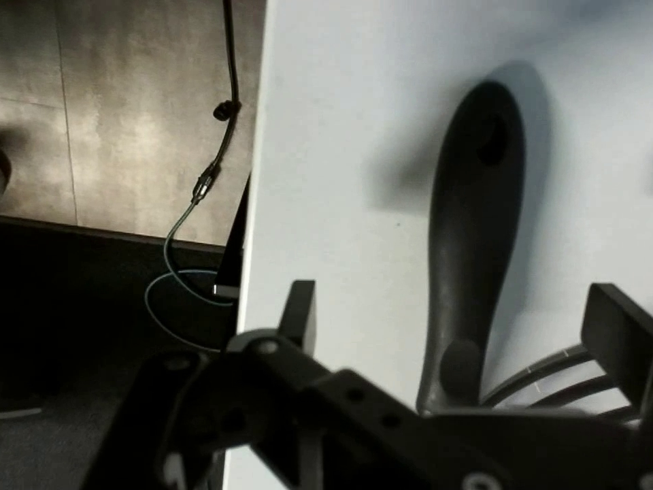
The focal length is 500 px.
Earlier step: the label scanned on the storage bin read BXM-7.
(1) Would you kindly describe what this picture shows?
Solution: A black robotic gripper is positioned over a white surface where a dark-handled utensil lies, with a cable and the floor visible to the left.
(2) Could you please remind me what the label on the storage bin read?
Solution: The storage bin's label read BXM-7.
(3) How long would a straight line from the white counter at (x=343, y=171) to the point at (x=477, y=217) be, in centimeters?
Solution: 4.6 cm
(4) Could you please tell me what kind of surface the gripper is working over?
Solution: It is working over a smooth white tabletop.
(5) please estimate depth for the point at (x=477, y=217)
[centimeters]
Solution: 15.3 cm
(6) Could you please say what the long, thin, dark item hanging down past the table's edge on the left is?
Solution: It appears to be a cable with a connector partway along it.
